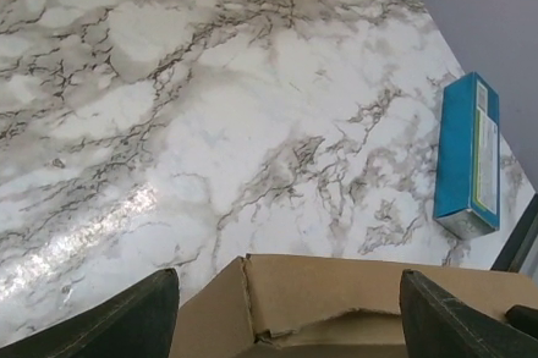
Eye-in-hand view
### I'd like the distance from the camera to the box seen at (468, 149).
approx. 47.0 centimetres

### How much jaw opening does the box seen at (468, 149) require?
approx. 6.3 centimetres

